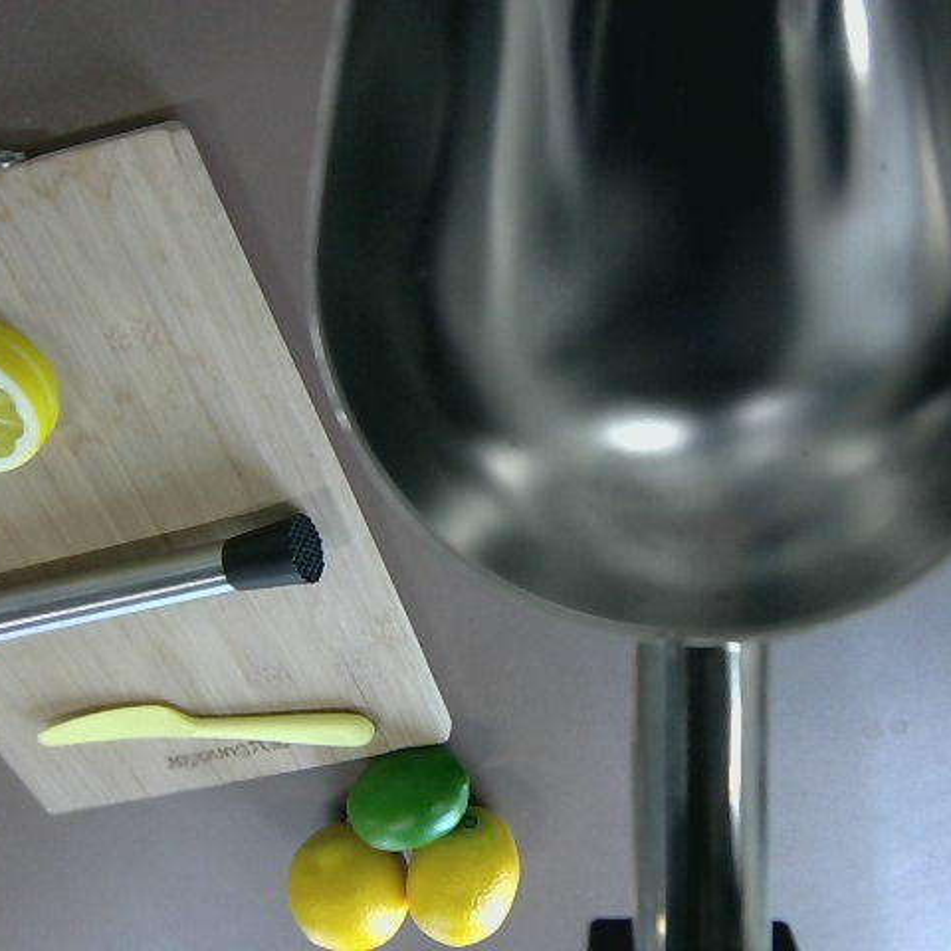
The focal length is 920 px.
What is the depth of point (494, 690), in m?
0.502
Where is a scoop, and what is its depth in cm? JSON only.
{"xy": [688, 296], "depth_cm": 13.8}
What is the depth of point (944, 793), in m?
0.562
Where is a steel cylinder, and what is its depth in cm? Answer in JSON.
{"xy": [113, 585], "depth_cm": 40.9}
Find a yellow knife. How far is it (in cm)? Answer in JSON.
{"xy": [201, 732], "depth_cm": 47.7}
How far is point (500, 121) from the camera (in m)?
0.142
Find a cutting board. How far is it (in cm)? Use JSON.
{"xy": [153, 397], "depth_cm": 38.7}
